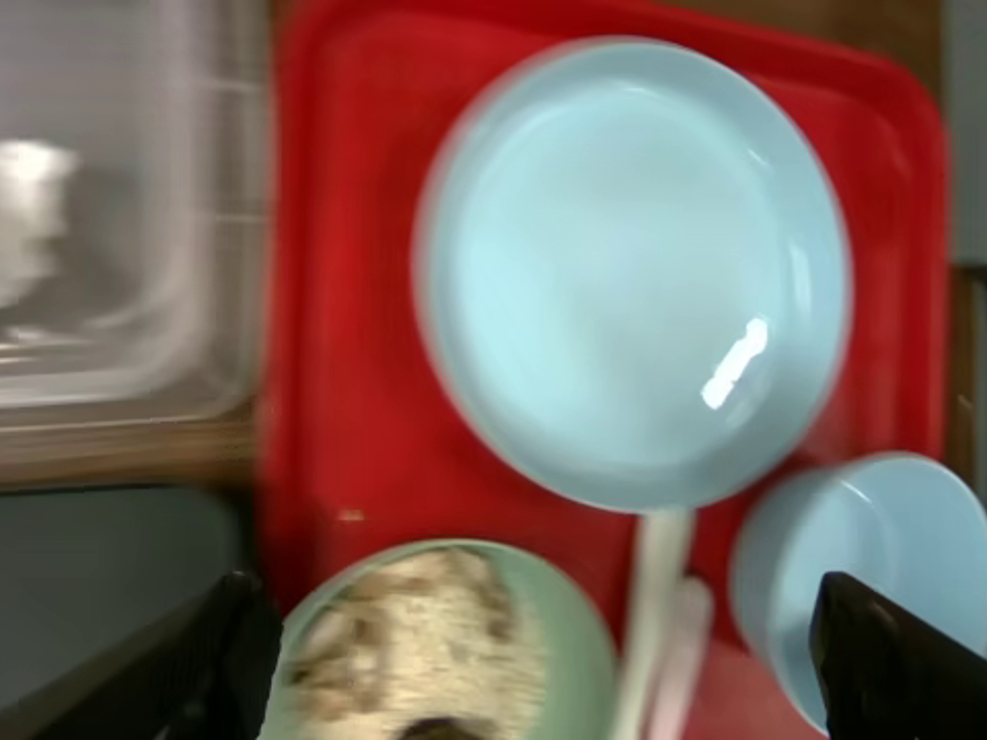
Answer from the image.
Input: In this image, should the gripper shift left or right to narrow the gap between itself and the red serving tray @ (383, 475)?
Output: Left
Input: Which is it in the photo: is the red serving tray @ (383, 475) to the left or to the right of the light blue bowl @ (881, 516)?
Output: Left
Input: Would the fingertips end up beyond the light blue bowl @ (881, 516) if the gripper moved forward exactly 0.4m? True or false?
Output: True
